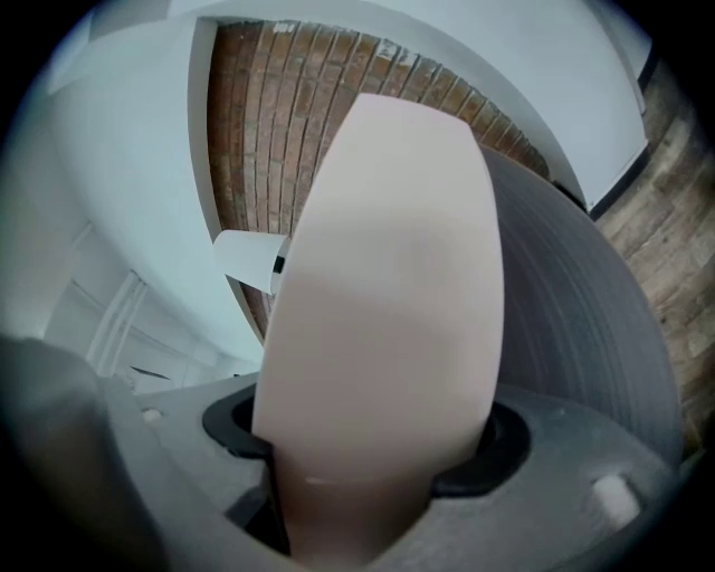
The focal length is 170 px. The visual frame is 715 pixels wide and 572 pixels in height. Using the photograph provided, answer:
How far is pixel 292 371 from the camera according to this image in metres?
0.06

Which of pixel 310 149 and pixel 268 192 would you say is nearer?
pixel 310 149

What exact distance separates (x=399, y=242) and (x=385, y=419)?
0.216 feet

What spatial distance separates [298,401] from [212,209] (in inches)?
37.53

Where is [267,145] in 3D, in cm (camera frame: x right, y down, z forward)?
(-33.5, -51.9, 47.5)

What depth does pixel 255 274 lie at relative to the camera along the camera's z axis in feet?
1.21

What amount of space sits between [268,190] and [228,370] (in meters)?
4.93

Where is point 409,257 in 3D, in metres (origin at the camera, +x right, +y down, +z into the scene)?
(0.019, -0.010, 0.061)

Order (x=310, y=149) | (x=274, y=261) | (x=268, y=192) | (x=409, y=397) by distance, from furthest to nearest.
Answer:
1. (x=268, y=192)
2. (x=310, y=149)
3. (x=274, y=261)
4. (x=409, y=397)

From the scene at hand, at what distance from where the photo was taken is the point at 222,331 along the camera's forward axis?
1.99 m

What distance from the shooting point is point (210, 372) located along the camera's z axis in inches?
130.34

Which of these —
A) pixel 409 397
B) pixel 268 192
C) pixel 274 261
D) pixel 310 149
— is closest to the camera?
pixel 409 397

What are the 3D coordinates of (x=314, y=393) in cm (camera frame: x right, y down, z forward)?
(-1.6, 3.9, 5.4)

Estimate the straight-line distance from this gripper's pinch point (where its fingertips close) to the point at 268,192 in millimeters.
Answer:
801

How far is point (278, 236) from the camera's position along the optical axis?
38.3 cm

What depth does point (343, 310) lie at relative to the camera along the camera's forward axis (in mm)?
59

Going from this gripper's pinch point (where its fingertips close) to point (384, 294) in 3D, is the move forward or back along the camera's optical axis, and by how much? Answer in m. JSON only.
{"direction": "back", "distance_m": 0.047}

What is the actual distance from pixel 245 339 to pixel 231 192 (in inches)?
85.08

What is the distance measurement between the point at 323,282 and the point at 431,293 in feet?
0.13

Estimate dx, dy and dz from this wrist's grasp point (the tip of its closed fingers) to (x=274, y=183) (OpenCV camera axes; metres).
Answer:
(-0.344, -0.481, 0.496)

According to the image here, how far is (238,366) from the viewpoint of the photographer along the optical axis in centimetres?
365.8

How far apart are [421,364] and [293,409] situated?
0.05 meters

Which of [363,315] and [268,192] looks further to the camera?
[268,192]

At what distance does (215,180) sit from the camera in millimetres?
557

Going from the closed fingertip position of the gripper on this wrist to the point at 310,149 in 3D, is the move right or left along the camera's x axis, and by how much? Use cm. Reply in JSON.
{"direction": "left", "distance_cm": 16.5}

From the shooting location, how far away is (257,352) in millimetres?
2681

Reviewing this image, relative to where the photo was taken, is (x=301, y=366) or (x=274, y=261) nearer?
(x=301, y=366)
